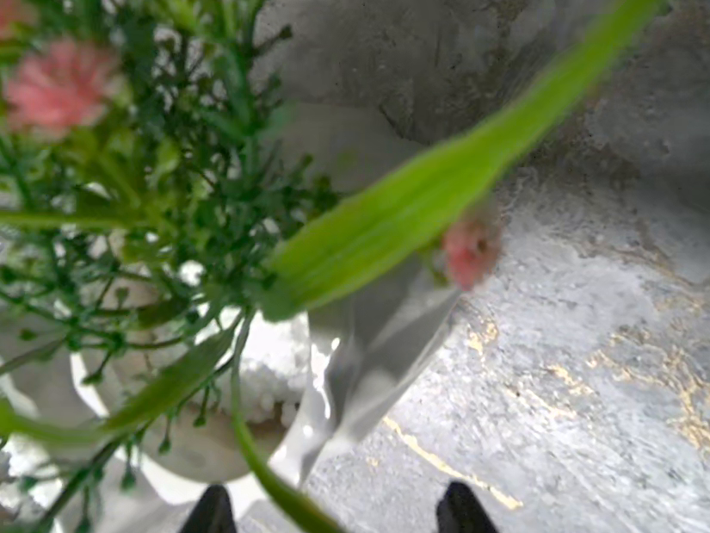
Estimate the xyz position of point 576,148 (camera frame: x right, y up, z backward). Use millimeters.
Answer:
(62, 31, -160)

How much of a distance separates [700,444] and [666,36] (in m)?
0.10

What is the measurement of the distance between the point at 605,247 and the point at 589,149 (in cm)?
2.6

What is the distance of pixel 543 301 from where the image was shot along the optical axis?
17.3 centimetres

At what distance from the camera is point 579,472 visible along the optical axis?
0.18 m

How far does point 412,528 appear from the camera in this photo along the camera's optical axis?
0.21 m

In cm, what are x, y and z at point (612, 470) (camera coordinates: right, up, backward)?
(7.3, -5.3, -17.3)

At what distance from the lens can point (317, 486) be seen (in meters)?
0.22

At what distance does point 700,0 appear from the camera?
0.14 meters

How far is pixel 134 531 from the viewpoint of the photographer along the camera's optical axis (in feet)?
0.61

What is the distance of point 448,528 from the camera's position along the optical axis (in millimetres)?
86

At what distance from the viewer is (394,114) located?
18.2cm

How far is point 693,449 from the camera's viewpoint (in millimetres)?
163

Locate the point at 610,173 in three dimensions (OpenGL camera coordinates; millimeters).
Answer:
(70, 24, -158)

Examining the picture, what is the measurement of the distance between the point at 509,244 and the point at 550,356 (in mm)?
32
